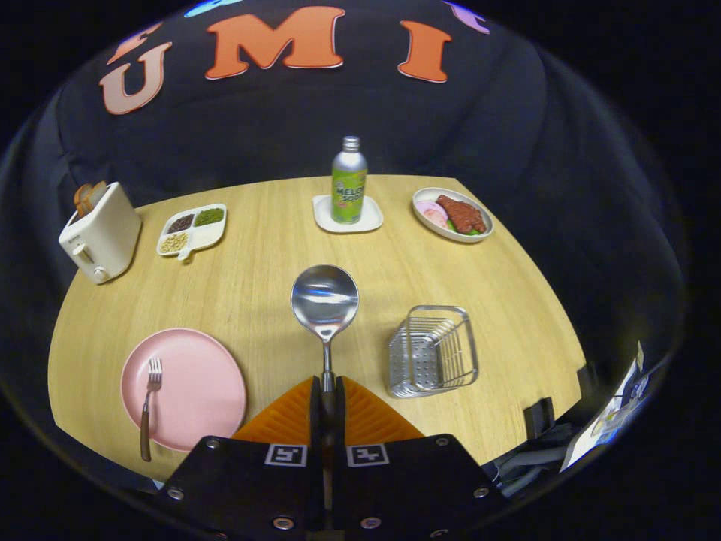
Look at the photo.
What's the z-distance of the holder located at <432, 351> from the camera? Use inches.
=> approximately 12.2in
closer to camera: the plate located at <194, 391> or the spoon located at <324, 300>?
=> the spoon
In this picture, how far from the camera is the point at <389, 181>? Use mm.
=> approximately 670mm
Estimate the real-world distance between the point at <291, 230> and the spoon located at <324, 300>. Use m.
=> approximately 0.369m
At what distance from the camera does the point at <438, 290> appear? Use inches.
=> approximately 15.8in
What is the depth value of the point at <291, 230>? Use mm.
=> approximately 485mm
